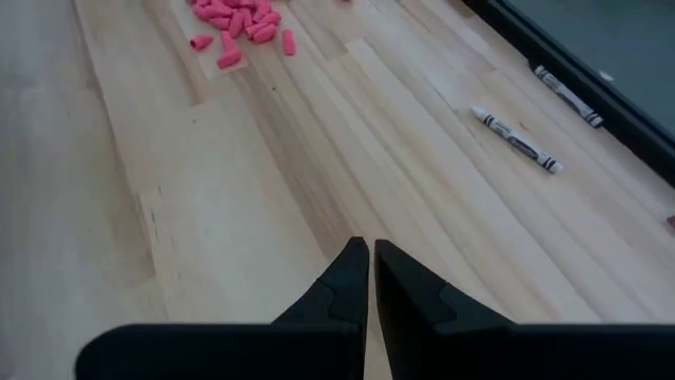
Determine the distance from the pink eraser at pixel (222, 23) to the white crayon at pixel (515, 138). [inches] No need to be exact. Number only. 12
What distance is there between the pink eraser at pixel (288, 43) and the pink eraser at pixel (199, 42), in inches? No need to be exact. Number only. 3
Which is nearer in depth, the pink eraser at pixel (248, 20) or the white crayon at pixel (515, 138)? white crayon
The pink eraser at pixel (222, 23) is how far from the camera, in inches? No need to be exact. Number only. 14
